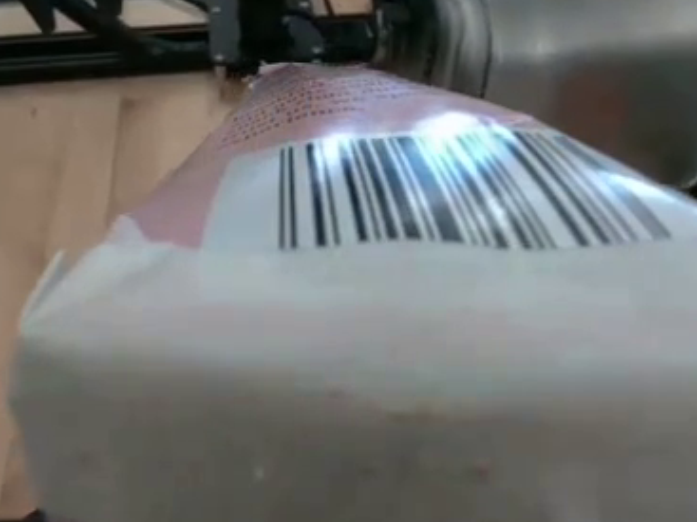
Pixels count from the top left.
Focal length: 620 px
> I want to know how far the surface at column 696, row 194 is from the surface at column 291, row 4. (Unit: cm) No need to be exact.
44 centimetres
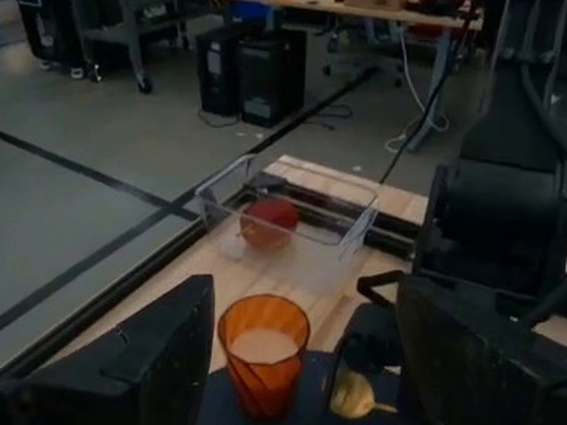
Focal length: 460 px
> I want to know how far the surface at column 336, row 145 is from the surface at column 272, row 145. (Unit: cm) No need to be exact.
40 centimetres
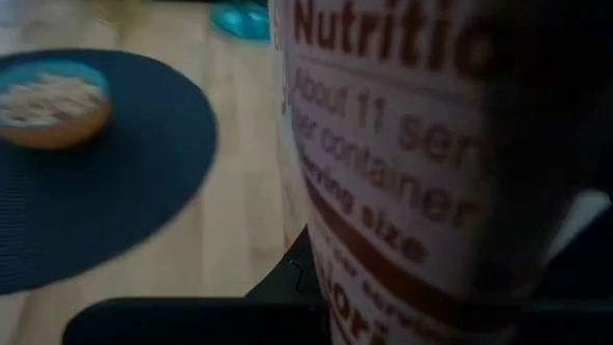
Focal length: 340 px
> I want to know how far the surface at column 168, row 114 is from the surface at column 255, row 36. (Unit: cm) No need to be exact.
27 centimetres
